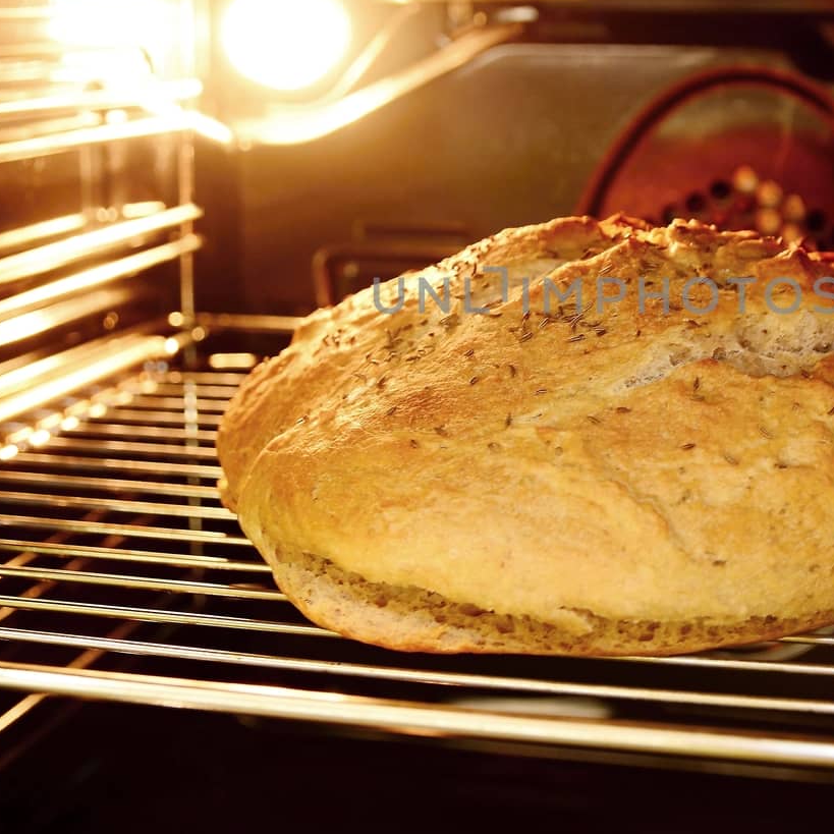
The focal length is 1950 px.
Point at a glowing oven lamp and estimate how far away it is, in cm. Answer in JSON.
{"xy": [285, 33], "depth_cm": 84.9}
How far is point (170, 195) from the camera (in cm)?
85.9
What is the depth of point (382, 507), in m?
0.593
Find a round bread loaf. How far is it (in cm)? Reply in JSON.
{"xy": [624, 445], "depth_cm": 60.5}
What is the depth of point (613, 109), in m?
0.827
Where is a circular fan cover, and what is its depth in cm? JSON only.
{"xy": [763, 170], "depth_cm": 81.3}
